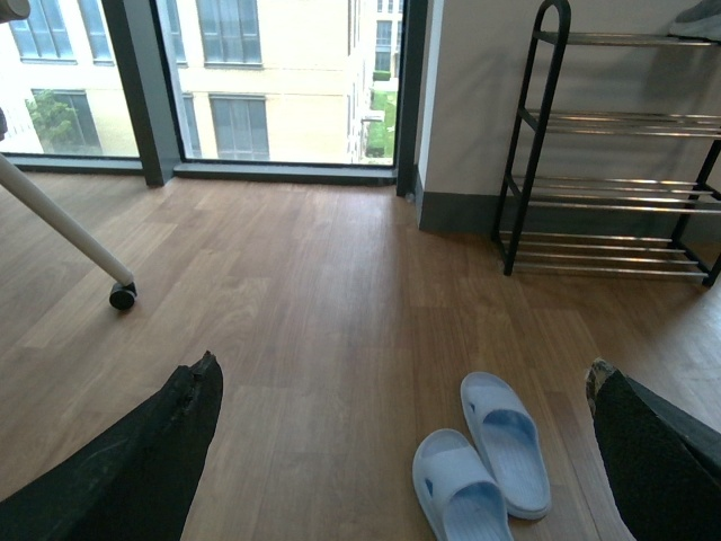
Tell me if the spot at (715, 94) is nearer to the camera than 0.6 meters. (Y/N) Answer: N
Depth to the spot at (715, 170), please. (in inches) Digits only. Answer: 44.0
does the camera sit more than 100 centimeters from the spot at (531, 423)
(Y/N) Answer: N
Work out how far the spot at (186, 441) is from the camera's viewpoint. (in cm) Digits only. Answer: 8.2
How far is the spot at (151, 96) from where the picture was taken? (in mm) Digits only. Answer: 1484
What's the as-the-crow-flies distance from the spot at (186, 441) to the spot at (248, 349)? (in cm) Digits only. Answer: 77.7
